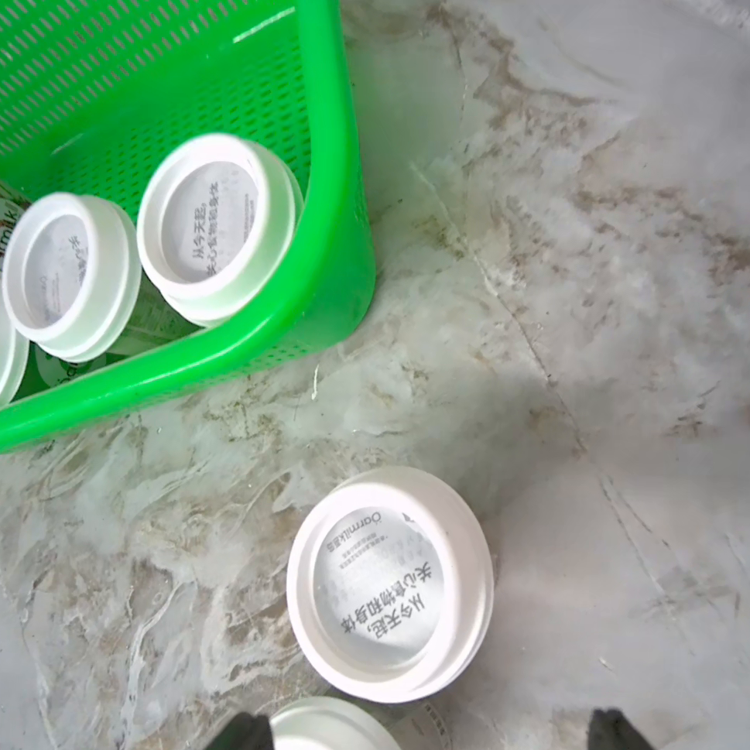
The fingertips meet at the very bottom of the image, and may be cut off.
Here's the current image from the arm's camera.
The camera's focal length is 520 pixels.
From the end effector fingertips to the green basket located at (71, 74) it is 0.422 m.
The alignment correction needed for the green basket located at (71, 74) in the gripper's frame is 0.230 m to the left and 0.134 m up.
